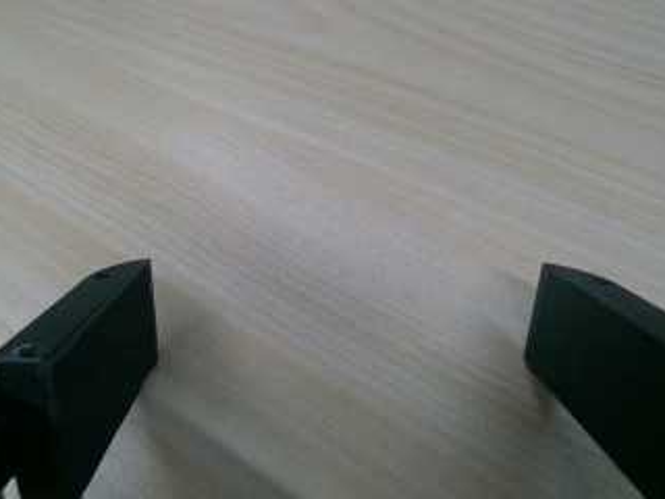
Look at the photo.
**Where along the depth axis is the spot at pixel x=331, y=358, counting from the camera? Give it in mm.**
Relative to the camera, the spot at pixel x=331, y=358 sits at a depth of 102mm.

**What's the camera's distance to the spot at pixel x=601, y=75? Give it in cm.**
From the viewpoint of this photo, the spot at pixel x=601, y=75 is 15.4cm away.

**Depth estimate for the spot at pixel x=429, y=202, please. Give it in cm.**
The distance between the lens and the spot at pixel x=429, y=202 is 12.5cm.

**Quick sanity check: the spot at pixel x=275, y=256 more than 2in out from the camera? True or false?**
true

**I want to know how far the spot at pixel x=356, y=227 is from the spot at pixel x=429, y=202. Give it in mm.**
The distance of the spot at pixel x=356, y=227 from the spot at pixel x=429, y=202 is about 22mm.

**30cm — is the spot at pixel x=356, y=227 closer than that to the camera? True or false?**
true

